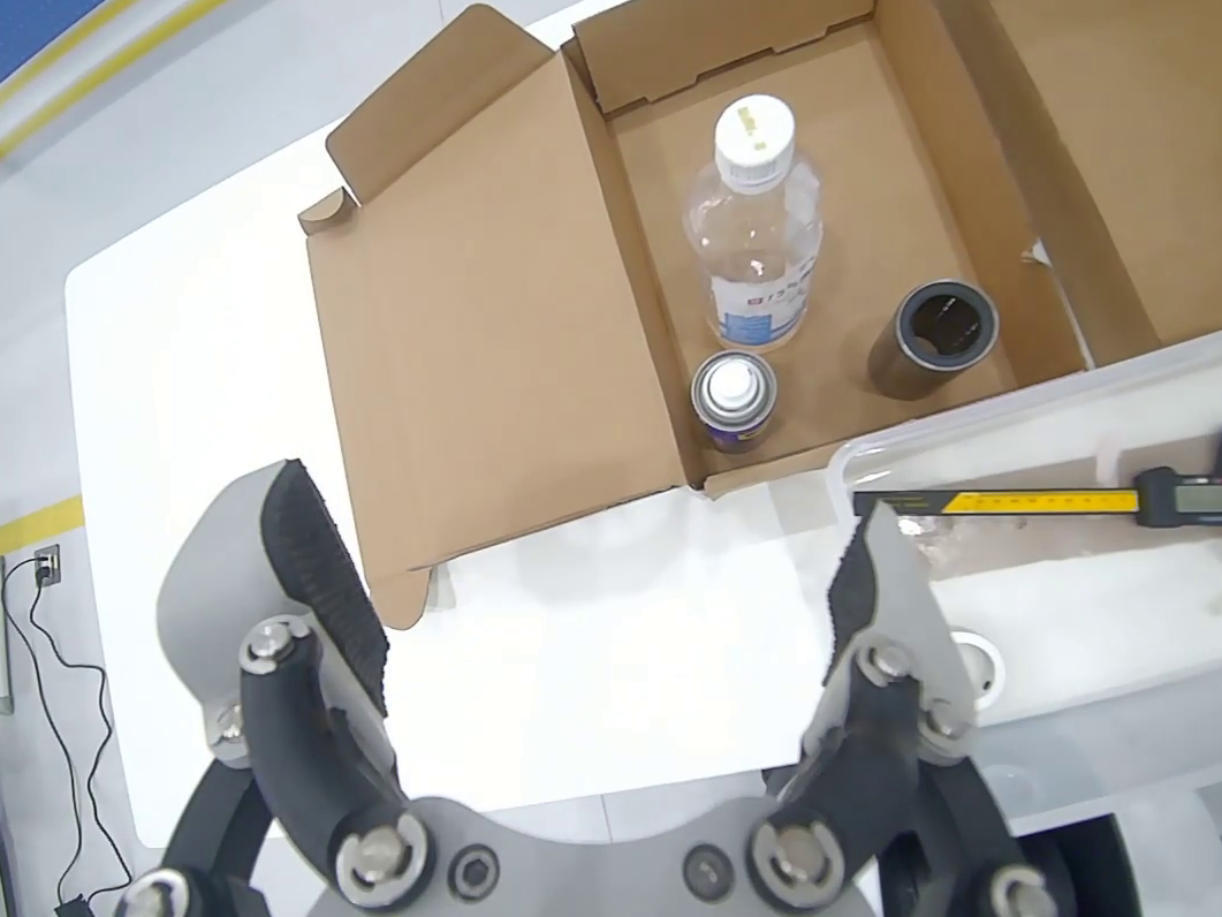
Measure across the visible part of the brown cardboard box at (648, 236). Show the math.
Physical size ≈ 48.8 cm
Endpoints: (327, 360), (981, 109)
Size in pixels = √((981 − 327)² + (360 − 109)²) = 701 px
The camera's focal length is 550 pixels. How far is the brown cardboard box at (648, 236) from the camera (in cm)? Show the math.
Depth = focal length × physical size ÷ size in pixels = 550 × 48.8 ÷ 701 = 38.3 cm
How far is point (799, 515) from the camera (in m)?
0.365
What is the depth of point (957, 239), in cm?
35.1
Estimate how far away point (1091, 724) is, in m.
0.304
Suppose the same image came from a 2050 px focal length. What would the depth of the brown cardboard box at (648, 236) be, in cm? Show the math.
Depth = focal length × physical size ÷ size in pixels = 2050 × 48.8 ÷ 701 = 142.7 cm
